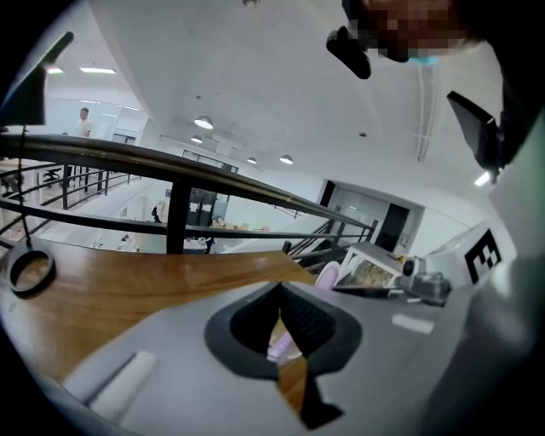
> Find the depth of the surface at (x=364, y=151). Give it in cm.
340.0 centimetres.
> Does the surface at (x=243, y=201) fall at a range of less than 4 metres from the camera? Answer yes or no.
No.
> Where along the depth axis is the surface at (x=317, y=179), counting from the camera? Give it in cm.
520.5 centimetres.
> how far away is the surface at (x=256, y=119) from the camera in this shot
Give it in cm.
361.2 centimetres.
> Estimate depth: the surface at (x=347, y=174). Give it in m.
3.893 metres.
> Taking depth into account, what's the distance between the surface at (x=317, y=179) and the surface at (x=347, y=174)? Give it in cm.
147.9 centimetres.
